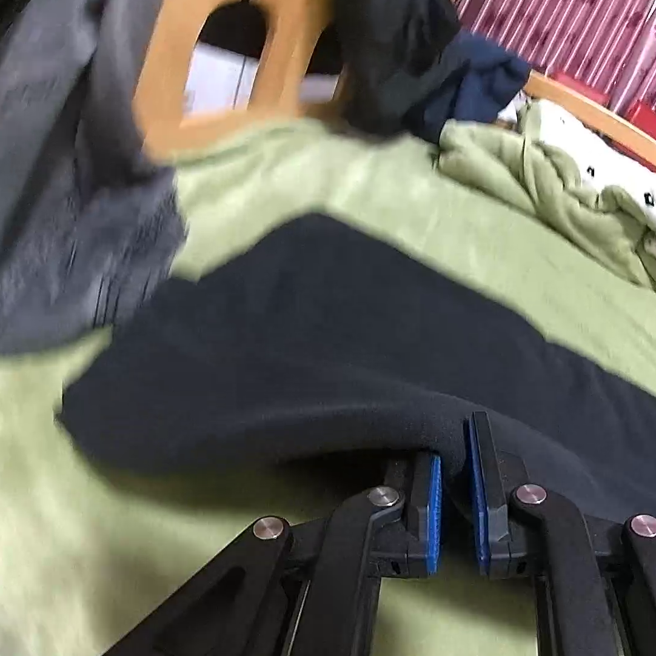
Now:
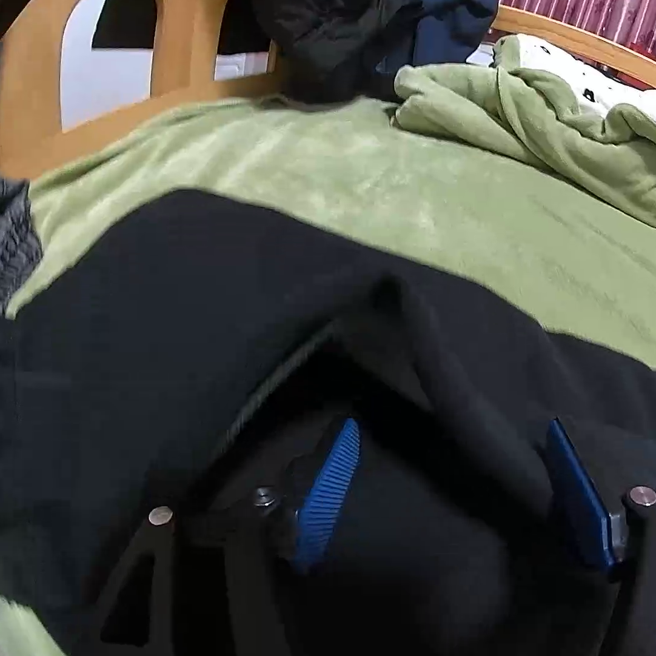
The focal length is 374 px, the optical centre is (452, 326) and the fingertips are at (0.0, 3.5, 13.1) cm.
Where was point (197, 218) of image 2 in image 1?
[335, 238]
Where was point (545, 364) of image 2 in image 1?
[547, 361]
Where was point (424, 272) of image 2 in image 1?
[480, 298]
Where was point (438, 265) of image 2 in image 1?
[486, 293]
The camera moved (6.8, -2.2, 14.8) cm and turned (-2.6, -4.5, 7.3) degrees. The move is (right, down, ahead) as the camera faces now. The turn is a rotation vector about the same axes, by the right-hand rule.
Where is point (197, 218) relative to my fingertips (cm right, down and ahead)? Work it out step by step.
Match in image 1: (335, 238)
Lens distortion: too large to triangulate
Estimated depth ≈ 18.0 cm
Right of the camera ≈ -15.3 cm
Down from the camera ≈ -6.5 cm
From the fingertips = (right, down, depth) − fingertips = (-15.3, -6.5, 18.0) − (0.0, 3.5, 13.1) = (-15.3, -10.0, 4.9) cm
If I closed now, would that point be between the fingertips? no
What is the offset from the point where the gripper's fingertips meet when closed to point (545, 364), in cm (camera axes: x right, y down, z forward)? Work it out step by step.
Match in image 1: (547, 361)
Lens distortion: small
With the camera's turn undone = (547, 361) rotated by (2.6, 4.5, -7.3) degrees = (581, 330)
Parallax in x = 581 − 545 = 36 px
Pixels from centre = 581 − 452 = 129 px
Depth = (focal length × move right − pixels from centre × move ahead) ÷ parallax = (374 × 6.8 − 129 × 14.8) ÷ 36 = (2543.2 − 1909.2) ÷ 36 = 634 ÷ 36 = 17.6 cm
Right of the camera ≈ 4.5 cm
Down from the camera ≈ 1.8 cm
From the fingertips = (right, down, depth) − fingertips = (4.5, 1.8, 17.6) − (0.0, 3.5, 13.1) = (4.5, -1.7, 4.5) cm
If I closed now, would that point be between the fingertips? no
